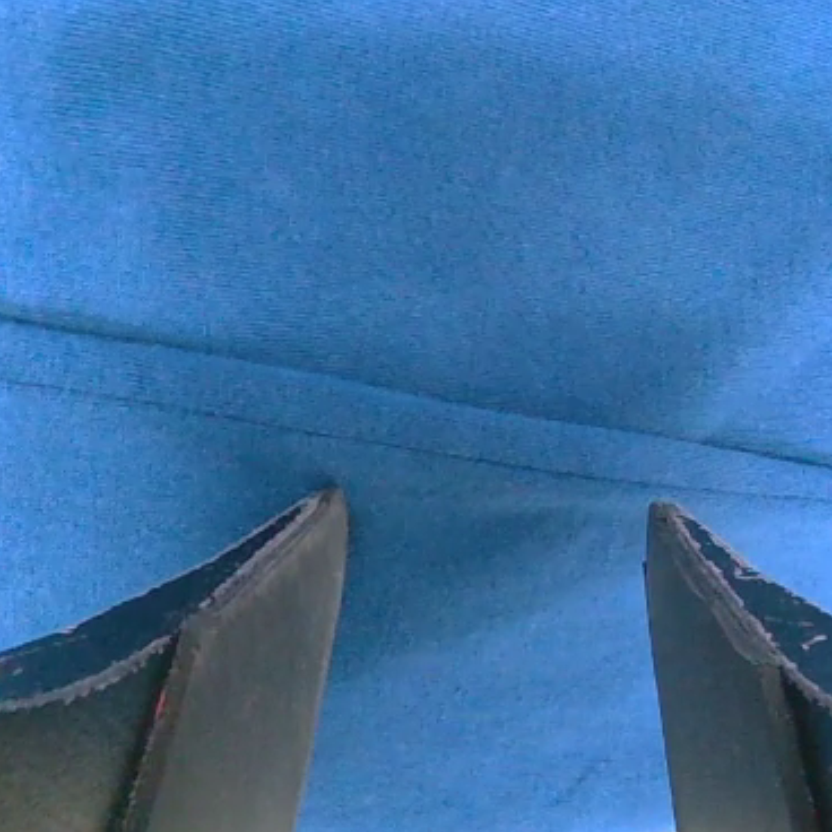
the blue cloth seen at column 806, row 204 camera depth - 166 millimetres
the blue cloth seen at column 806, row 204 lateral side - Right
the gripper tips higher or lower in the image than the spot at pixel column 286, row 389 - Lower
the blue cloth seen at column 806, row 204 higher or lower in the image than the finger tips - Higher
